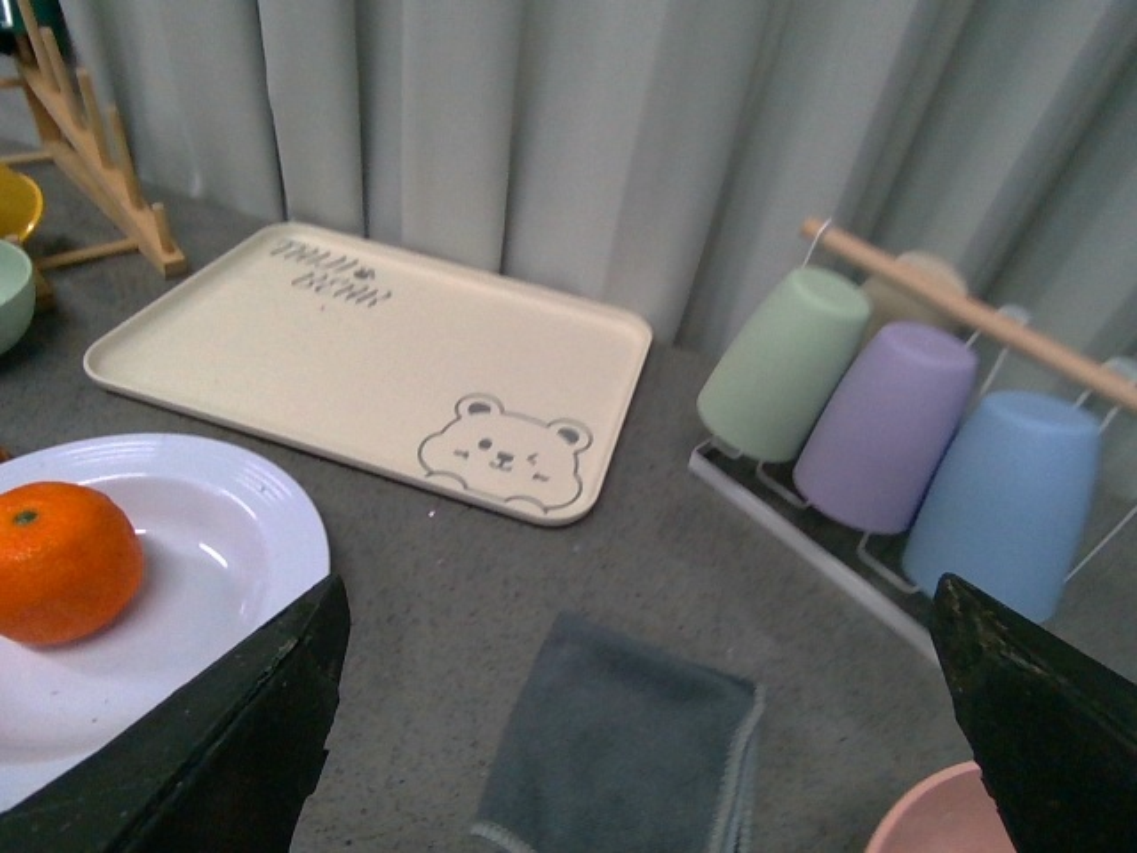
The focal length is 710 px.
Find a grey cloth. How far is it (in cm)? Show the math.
Pixel: (613, 749)
Opposite edges: (507, 722), (752, 804)
Span in the image = √((752 - 507)² + (804 - 722)²) = 258 px
Real span ≈ 12.3 cm
Distance = focal length · real span / span in the image = 710 · 12.3 / 258 = 33.8 cm
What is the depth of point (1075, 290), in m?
0.541
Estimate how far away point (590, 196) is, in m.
0.592
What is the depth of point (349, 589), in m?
0.406
